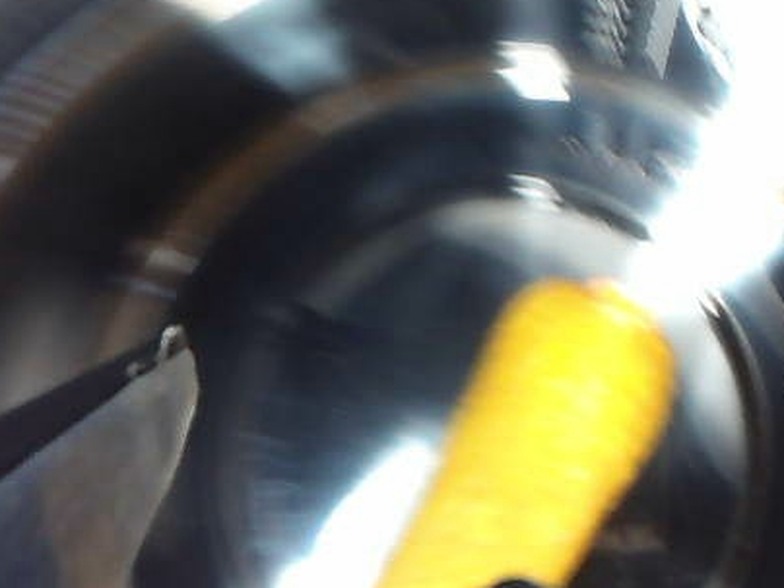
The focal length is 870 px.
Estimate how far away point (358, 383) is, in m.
0.231
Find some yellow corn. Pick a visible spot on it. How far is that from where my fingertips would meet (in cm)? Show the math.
Where the fingertips would meet: pixel (501, 354), depth ≈ 13.4 cm
Yellow corn: pixel (536, 482), depth ≈ 17.2 cm
Forward = object depth - fingertip depth = 17.2 - 13.4 = 3.8 cm
Right of the fingertips ≈ 0.7 cm
Down from the fingertips ≈ 3.3 cm
Distance = sqrt(forward^2 + right^2 + down^2) = sqrt(3.8^2 + 0.7^2 + 3.3^2) = 5.1 cm
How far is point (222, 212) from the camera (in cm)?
21.6
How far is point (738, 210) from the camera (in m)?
0.216
